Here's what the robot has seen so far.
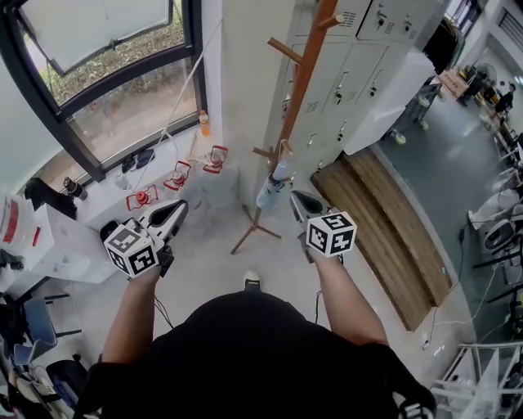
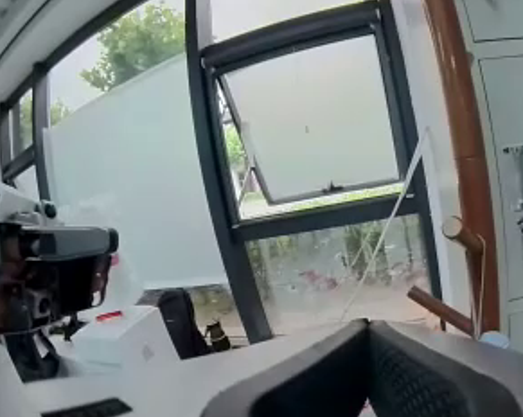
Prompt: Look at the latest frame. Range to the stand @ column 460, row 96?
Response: Looks like 0.20 meters.

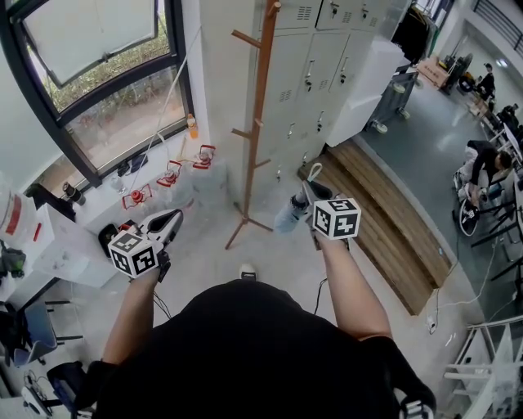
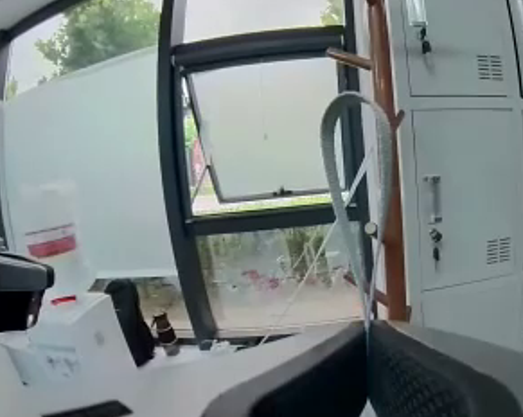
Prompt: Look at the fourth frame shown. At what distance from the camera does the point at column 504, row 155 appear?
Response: 0.45 meters, roughly.

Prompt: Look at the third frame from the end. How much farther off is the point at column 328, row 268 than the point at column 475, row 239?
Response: Roughly 1.17 meters.

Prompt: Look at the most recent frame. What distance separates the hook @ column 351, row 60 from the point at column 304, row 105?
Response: Around 1.06 meters.

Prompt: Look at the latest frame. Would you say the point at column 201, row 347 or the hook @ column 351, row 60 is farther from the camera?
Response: The point at column 201, row 347.

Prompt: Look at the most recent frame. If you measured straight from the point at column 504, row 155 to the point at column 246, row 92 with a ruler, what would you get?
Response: They're about 1.29 meters apart.

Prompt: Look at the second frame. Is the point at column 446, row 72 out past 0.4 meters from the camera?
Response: nope

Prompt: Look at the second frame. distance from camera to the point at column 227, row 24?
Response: Approximately 1.40 meters.

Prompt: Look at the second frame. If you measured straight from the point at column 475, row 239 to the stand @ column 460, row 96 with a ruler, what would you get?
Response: ~0.14 meters

